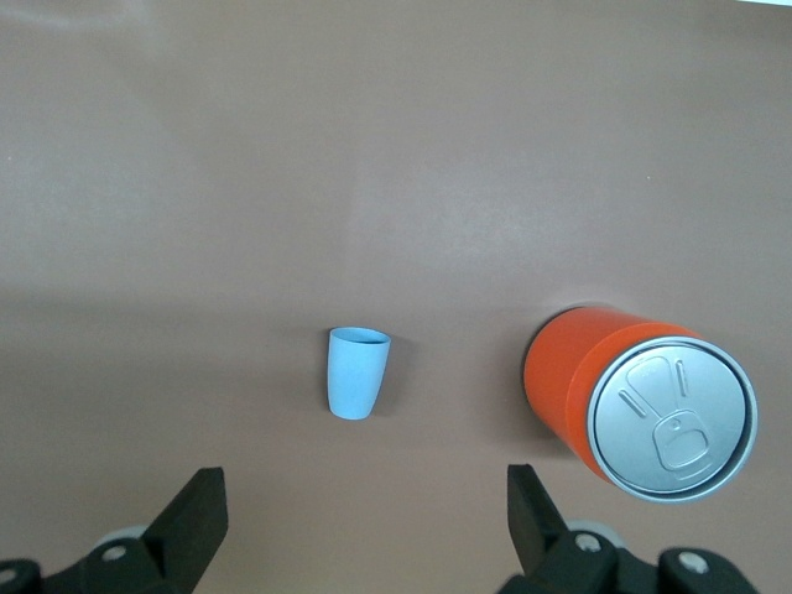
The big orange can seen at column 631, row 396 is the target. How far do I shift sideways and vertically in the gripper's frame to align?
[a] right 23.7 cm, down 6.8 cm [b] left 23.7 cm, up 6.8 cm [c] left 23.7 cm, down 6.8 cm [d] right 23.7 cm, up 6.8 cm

[a]

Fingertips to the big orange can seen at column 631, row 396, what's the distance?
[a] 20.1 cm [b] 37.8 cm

[b]

